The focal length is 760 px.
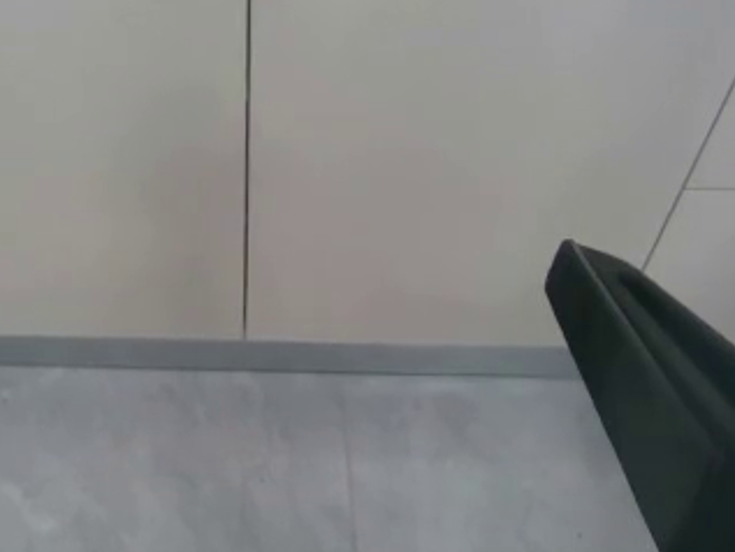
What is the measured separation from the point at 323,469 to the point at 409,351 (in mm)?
193

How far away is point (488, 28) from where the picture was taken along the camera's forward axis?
0.638 m

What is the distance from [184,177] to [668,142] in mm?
441

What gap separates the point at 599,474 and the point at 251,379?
0.430 meters

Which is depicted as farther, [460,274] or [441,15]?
[460,274]

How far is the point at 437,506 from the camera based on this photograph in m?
0.862

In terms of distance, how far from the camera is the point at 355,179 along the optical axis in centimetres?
72.7

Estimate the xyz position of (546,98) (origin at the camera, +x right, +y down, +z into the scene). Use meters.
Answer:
(0.148, -0.152, 0.691)

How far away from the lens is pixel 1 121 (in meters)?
0.633

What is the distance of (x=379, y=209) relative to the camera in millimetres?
755

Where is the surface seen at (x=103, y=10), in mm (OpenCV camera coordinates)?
(-212, -215, 580)

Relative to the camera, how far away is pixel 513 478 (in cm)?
90.6

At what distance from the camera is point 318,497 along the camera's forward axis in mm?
851

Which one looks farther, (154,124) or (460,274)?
(460,274)

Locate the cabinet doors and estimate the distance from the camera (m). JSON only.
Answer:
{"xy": [233, 89], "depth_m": 0.644}

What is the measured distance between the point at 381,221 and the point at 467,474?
333mm

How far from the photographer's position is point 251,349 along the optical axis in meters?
0.953
